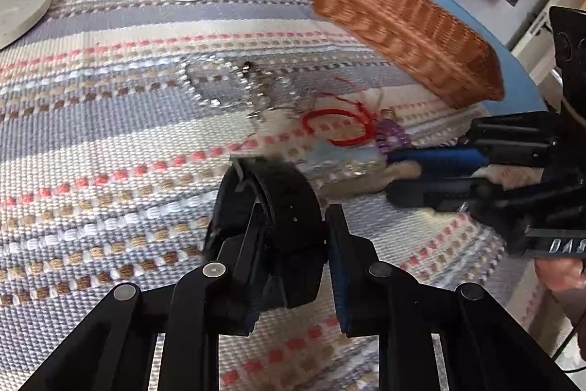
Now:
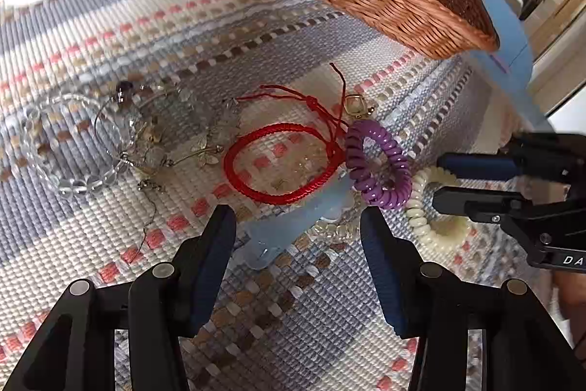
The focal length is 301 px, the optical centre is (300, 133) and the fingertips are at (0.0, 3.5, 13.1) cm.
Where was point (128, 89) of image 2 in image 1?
[250, 67]
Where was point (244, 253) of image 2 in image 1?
[304, 166]
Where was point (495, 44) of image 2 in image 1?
[500, 95]
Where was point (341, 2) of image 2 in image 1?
[391, 55]
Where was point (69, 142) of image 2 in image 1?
[205, 84]
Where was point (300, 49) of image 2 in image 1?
[357, 77]
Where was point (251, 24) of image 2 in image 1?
[328, 55]
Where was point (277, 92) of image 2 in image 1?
[339, 96]
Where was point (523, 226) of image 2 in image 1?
[499, 213]
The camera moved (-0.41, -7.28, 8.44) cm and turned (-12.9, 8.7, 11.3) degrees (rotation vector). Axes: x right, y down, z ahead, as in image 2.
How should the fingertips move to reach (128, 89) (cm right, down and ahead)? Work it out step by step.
Match in image 1: (250, 67)
Lens distortion: noticeable, but triangulation still works here
Without the rotation = (250, 67) rotated by (12.9, -8.7, -11.3) degrees = (175, 4)
Parallax in y = 4 - 89 = -85 px
Pixels from centre = 4 - 133 = -129 px
Depth = (focal length * move down - pixels from centre * move ahead) / parallax = (301 * (-7.28) - (-129) * 8.44) / (-85) = (-2191.28 - (-1088.76)) / (-85) = -1102.52 / (-85) = 13.0 cm
Right of the camera ≈ -8.5 cm
Down from the camera ≈ -2.2 cm
Offset = (right, down, depth) - fingertips = (-8.5, -2.2, 13.0) - (0.0, 3.5, 13.1) = (-8.5, -5.7, -0.1) cm
If I closed now, would that point be between the fingertips? no
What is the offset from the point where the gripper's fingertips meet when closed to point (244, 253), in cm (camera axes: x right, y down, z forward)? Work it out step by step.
Match in image 1: (304, 166)
Lens distortion: small
Without the rotation = (304, 166) rotated by (12.9, -8.7, -11.3) degrees = (258, 101)
Parallax in y = 101 - 253 = -152 px
Pixels from centre = 101 - 133 = -32 px
Depth = (focal length * move down - pixels from centre * move ahead) / parallax = (301 * (-7.28) - (-32) * 8.44) / (-152) = (-2191.28 - (-270.08)) / (-152) = -1921.2 / (-152) = 12.6 cm
Right of the camera ≈ -2.5 cm
Down from the camera ≈ 5.4 cm
Offset = (right, down, depth) - fingertips = (-2.5, 5.4, 12.6) - (0.0, 3.5, 13.1) = (-2.5, 1.9, -0.5) cm
If I closed now, would that point be between the fingertips? maybe
